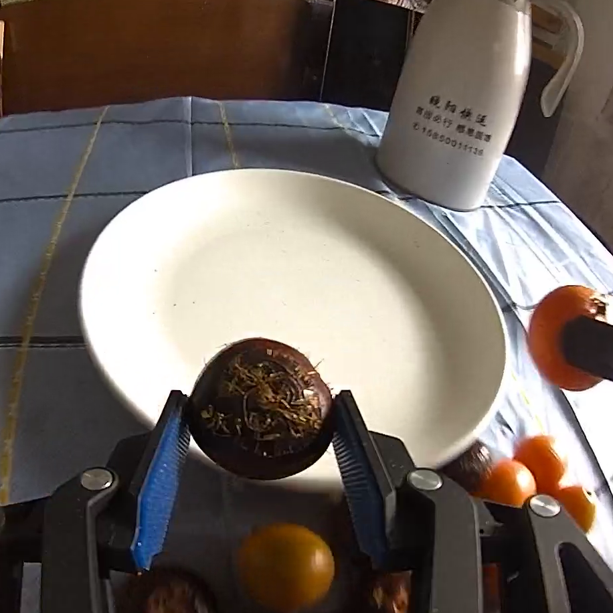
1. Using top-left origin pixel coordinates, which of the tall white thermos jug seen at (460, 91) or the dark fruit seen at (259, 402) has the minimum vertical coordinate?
The tall white thermos jug
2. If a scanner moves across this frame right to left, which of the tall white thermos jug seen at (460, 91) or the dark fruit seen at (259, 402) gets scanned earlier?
The tall white thermos jug
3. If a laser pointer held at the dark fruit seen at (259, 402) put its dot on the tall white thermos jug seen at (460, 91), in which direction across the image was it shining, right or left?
Right
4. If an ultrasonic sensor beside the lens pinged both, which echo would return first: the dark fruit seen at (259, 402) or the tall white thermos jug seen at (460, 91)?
The dark fruit
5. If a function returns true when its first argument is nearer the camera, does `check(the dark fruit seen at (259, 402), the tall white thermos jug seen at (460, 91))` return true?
Yes
